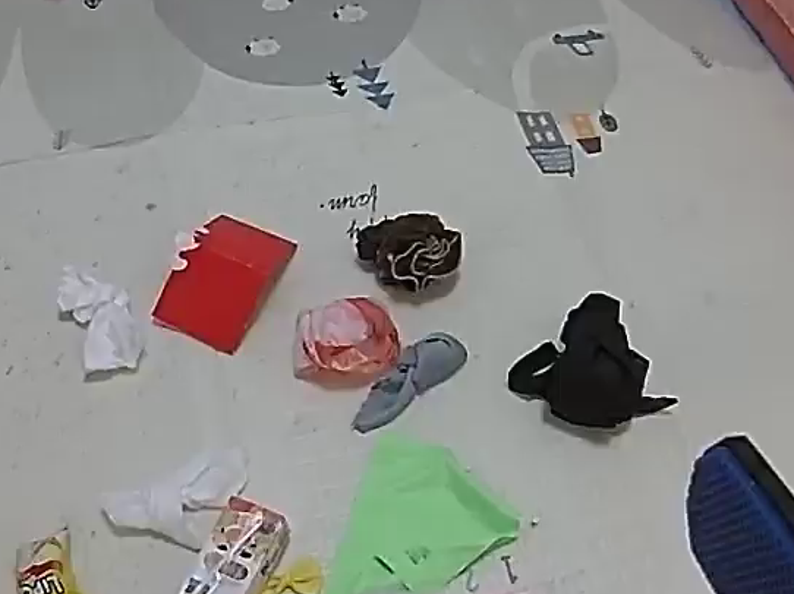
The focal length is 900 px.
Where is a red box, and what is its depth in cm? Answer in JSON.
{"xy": [226, 281], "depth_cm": 83.9}
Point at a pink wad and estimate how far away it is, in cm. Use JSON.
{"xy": [346, 340], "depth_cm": 78.4}
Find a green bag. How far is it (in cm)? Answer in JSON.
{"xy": [419, 525], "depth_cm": 71.0}
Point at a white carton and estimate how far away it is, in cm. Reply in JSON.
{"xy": [229, 577], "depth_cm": 64.8}
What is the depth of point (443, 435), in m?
0.769
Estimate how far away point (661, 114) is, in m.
1.046
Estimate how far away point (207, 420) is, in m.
0.783
